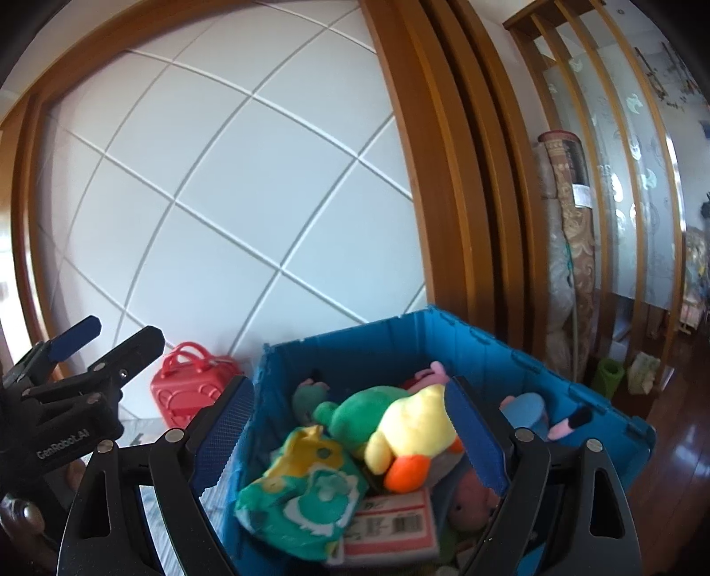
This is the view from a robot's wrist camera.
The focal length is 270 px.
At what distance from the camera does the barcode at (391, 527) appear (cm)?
19.8 cm

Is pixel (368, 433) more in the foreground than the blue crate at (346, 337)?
yes

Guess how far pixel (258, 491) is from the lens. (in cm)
19.2 cm

